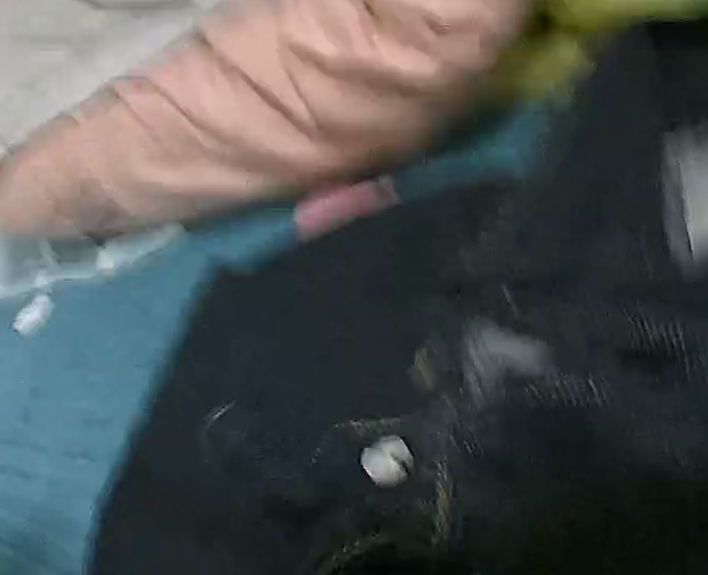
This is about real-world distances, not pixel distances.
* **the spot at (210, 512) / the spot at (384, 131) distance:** 170 mm.
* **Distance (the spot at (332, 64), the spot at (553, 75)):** 111 mm.
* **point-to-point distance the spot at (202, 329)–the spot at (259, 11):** 152 mm.
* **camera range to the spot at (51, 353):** 425 mm.
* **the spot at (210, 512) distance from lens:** 199 mm.
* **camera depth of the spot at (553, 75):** 295 mm.
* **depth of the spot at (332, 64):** 262 mm.
